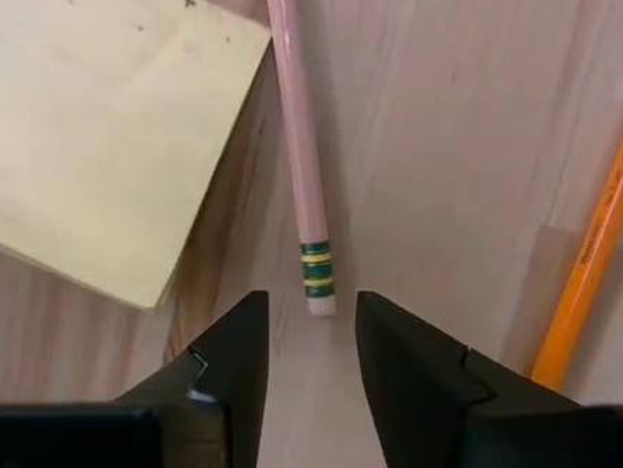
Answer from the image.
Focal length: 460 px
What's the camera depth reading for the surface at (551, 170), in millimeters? 131
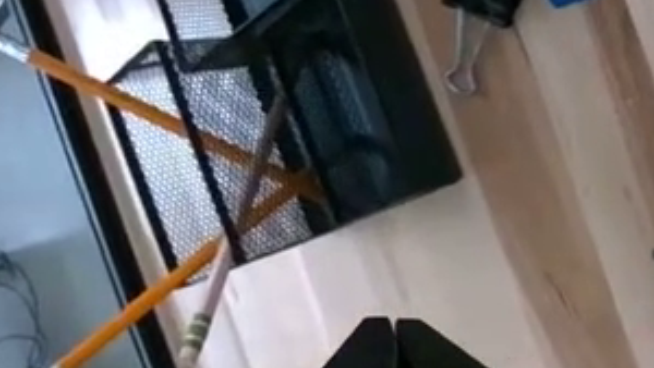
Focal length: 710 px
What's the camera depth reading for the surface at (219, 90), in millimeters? 319
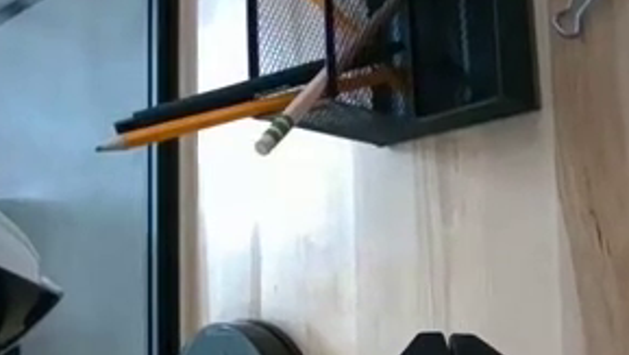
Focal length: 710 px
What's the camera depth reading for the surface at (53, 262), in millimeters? 2653
